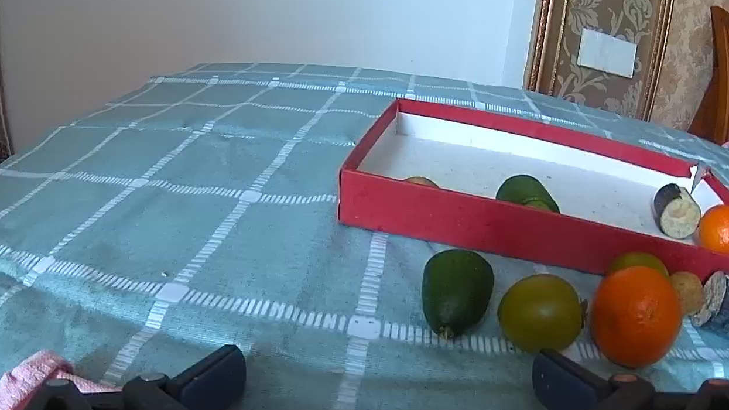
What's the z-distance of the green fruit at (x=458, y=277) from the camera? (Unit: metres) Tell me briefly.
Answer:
0.178 meters, roughly.
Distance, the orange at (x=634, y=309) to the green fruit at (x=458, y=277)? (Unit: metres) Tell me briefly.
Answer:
Somewhere around 0.075 meters.
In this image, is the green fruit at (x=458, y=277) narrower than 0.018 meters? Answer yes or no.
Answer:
no
